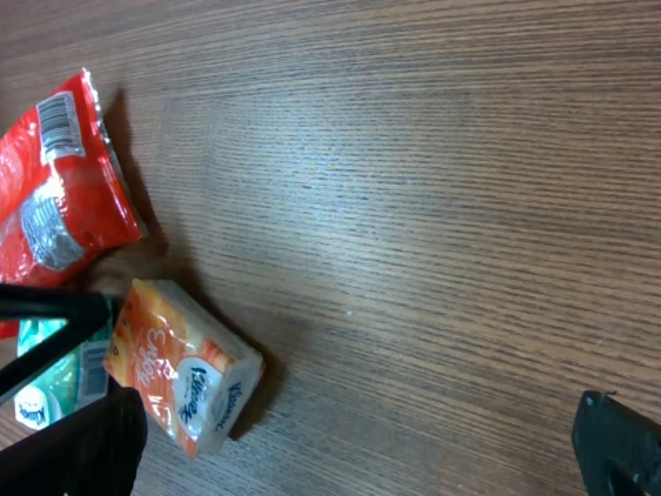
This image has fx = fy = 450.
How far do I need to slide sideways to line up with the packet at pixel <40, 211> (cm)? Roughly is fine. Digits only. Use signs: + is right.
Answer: -17
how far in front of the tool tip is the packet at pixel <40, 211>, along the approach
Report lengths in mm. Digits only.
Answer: 151
